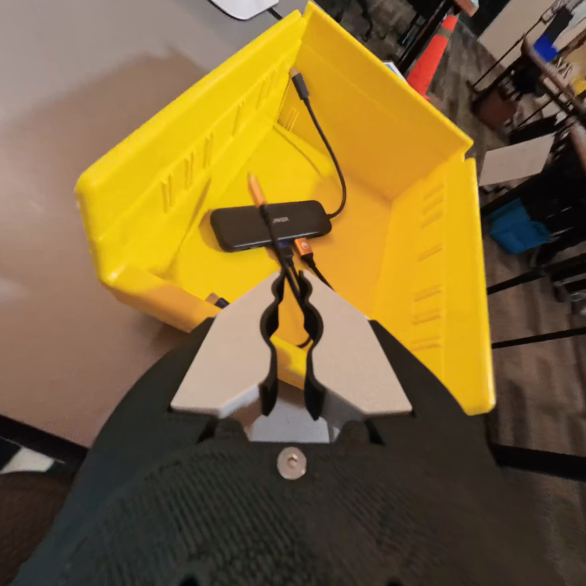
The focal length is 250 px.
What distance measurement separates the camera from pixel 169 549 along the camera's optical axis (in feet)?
0.129

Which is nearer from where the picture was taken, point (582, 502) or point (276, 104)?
point (276, 104)

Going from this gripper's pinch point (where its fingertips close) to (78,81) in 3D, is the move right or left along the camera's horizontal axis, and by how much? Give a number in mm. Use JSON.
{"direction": "left", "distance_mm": 184}

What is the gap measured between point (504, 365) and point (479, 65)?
223.20 inches

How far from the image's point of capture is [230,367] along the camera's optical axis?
75 mm

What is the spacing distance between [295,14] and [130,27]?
0.188 meters

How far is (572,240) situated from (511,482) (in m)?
1.972

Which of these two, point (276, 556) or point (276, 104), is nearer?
point (276, 556)

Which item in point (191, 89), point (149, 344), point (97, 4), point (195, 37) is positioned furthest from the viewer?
point (195, 37)

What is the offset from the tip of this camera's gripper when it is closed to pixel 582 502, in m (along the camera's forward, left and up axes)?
(1.217, -1.611, -1.183)

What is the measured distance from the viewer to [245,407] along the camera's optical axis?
67mm

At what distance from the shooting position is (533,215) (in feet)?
6.142

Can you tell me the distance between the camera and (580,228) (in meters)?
1.773

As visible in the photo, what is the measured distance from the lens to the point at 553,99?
2.903m

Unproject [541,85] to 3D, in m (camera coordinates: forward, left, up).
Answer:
(2.966, -2.995, 2.502)

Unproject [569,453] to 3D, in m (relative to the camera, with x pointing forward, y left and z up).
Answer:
(1.492, -1.677, -0.971)

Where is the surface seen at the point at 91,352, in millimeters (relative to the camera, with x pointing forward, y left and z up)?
(151, 123, -37)

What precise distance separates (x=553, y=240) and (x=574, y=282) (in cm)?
59.1

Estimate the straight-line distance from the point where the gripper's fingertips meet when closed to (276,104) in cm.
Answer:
21.7

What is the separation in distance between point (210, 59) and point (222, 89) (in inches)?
8.99

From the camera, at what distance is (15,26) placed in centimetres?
20.5

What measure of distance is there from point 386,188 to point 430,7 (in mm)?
1554

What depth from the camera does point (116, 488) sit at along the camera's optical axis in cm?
4.9

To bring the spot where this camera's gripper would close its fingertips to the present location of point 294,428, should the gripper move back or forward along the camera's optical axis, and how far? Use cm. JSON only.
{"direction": "forward", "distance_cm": 3.2}

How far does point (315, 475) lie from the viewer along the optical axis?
0.048m

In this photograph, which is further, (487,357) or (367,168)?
(367,168)

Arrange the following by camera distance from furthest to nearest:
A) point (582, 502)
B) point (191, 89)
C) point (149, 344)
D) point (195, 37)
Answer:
point (582, 502)
point (195, 37)
point (149, 344)
point (191, 89)
